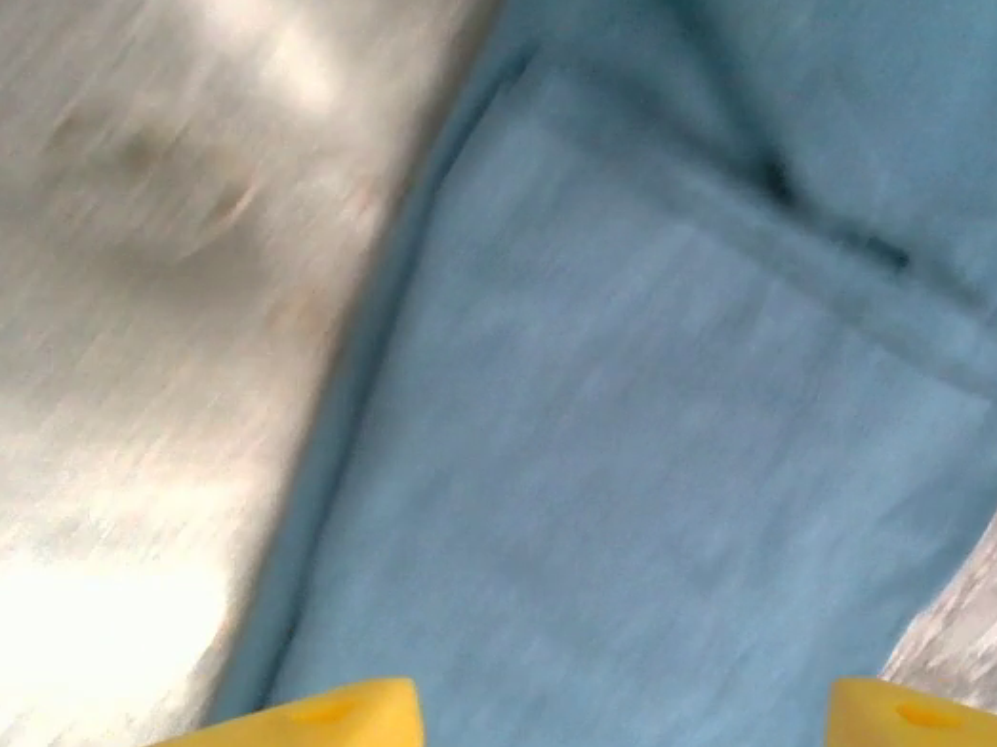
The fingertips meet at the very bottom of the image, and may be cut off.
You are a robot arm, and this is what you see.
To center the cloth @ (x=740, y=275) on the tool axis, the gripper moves 2.6 centimeters right and 3.4 centimeters up.
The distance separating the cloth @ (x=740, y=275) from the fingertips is 10.3 centimeters.
